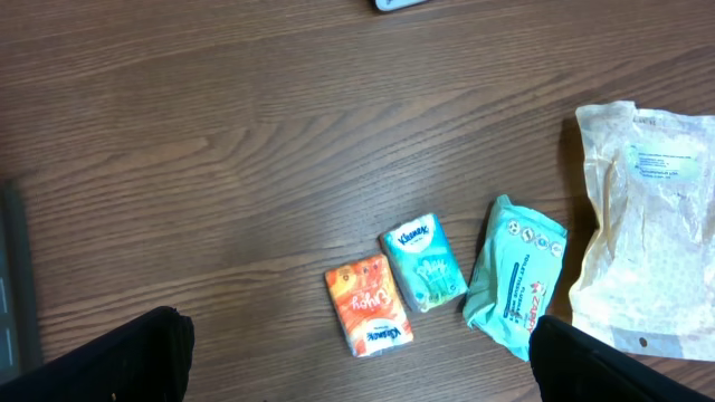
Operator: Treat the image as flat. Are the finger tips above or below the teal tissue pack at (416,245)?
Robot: below
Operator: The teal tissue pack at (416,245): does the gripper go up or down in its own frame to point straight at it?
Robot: down
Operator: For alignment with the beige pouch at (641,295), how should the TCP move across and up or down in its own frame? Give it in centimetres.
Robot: right by 24.7cm; down by 13.9cm
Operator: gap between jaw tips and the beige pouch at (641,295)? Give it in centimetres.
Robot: 33.3cm
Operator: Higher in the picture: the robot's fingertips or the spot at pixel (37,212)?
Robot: the spot at pixel (37,212)
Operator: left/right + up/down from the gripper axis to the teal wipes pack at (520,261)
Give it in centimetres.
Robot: right by 14.0cm; down by 11.3cm
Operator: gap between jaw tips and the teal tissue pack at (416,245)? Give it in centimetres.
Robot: 21.3cm
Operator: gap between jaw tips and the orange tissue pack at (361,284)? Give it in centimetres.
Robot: 20.0cm
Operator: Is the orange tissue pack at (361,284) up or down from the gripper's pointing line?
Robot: down
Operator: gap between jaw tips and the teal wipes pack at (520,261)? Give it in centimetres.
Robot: 26.1cm
